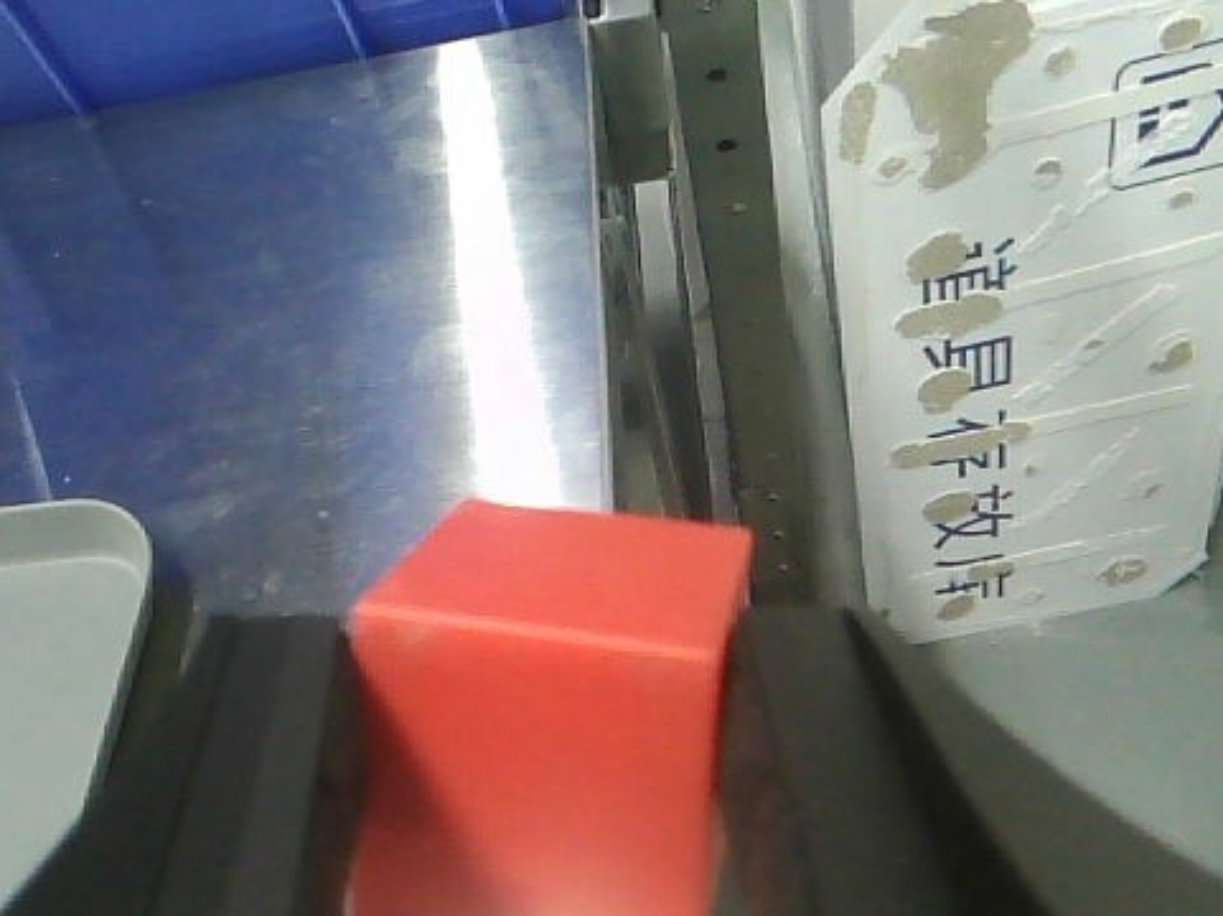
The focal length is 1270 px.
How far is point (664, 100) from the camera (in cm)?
57.2
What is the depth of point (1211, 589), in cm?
115.1
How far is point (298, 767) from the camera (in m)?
0.092
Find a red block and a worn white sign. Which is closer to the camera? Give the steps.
Red block: pixel (542, 652), depth ≈ 10.6 cm
Worn white sign: pixel (1066, 143), depth ≈ 80.5 cm
Comparison: 10.6 < 80.5
Closer to the camera: red block
